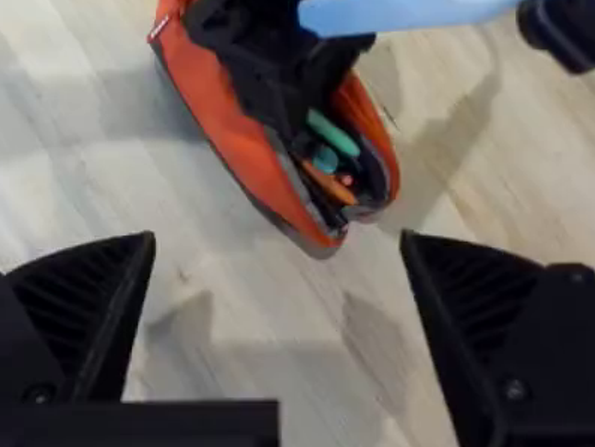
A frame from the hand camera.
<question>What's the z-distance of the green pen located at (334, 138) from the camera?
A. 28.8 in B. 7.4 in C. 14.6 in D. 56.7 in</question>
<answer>C.</answer>
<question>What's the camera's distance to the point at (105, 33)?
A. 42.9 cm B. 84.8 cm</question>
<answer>A.</answer>
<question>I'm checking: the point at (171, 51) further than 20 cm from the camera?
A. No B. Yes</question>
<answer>B.</answer>
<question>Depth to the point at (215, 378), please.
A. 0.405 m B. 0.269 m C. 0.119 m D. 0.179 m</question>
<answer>A.</answer>
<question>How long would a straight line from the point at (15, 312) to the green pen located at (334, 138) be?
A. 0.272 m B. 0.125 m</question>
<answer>A.</answer>
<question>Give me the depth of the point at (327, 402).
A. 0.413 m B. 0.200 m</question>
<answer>A.</answer>
